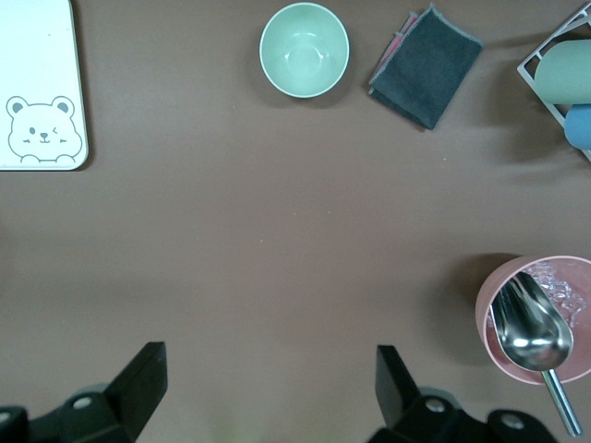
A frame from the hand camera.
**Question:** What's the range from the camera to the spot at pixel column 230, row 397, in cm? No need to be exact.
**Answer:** That's 64 cm.

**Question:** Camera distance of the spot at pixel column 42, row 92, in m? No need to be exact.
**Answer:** Somewhere near 0.54 m.

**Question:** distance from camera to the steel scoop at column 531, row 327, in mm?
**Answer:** That's 529 mm.

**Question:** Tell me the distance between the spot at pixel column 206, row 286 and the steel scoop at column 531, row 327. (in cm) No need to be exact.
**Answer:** The distance is about 51 cm.

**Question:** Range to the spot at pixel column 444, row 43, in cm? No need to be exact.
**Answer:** Close to 51 cm.

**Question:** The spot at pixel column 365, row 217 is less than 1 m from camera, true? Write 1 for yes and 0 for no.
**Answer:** 1

